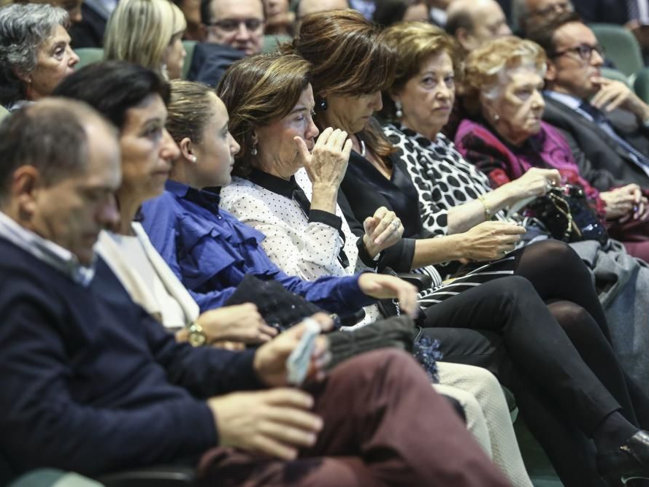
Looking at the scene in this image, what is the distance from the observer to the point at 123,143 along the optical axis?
13.1 feet

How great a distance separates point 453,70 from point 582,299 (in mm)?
1619

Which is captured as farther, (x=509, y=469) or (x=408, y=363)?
(x=509, y=469)

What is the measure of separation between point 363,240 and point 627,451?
3.15 feet

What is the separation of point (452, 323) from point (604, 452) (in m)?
0.67

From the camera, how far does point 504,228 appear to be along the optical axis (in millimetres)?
6300

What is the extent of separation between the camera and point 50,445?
131 inches

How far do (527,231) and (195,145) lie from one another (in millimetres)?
2669

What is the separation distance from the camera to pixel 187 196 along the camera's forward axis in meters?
5.09

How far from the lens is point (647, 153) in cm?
967

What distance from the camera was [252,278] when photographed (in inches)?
185

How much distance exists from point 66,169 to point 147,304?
0.77m

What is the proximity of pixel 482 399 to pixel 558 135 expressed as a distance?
3593 mm

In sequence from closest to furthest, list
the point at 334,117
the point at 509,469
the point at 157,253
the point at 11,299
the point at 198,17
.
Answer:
the point at 11,299 → the point at 157,253 → the point at 509,469 → the point at 334,117 → the point at 198,17

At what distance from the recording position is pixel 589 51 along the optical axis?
31.9 feet

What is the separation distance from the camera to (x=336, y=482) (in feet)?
11.7

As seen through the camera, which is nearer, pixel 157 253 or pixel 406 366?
pixel 406 366

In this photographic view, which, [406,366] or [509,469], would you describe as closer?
[406,366]

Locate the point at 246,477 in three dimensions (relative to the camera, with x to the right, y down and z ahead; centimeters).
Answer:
(-13, 38, 358)

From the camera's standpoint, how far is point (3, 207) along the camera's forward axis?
3.59 m

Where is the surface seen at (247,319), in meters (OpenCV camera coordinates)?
(-0.15, 0.15, 4.29)

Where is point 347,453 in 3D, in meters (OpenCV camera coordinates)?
(0.04, 0.36, 3.82)

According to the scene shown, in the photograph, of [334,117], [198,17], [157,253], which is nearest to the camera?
[157,253]
